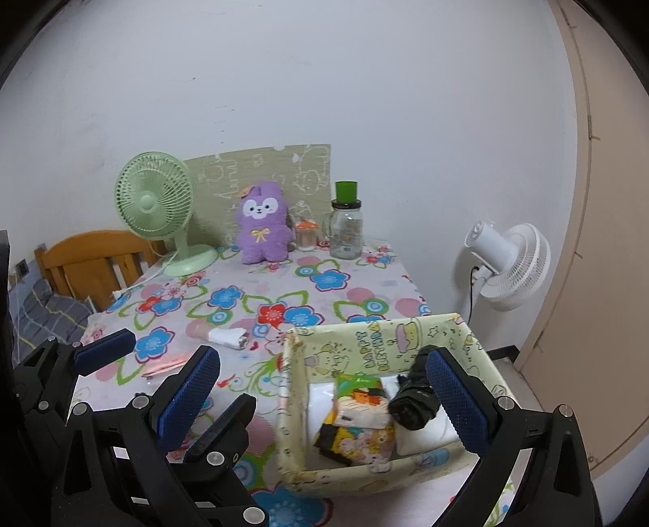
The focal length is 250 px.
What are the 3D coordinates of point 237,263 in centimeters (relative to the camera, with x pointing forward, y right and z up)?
(62.7, -22.2, 3.8)

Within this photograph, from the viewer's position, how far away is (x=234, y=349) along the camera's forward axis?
35.8 centimetres

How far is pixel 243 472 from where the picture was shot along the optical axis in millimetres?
192

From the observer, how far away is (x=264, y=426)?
247mm

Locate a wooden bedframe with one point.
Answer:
[93, 259]

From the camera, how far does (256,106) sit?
55.0cm

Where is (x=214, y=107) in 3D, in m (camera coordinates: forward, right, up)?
(0.538, -0.305, 0.482)

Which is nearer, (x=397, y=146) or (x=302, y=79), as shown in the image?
(x=302, y=79)

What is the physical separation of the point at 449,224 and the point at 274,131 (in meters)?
0.61

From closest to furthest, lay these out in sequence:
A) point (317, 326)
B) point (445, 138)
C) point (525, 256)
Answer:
point (317, 326) → point (525, 256) → point (445, 138)

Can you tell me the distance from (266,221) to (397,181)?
1.280 ft

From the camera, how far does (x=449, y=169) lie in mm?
646

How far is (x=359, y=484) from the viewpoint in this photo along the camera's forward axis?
118 mm

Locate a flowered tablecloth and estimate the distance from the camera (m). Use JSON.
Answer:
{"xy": [325, 284], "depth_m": 0.522}

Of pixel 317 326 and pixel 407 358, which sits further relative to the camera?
pixel 407 358

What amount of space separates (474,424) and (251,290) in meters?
0.49

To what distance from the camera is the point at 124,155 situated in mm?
559

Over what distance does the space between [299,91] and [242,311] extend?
0.58 metres

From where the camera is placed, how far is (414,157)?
63.2 centimetres
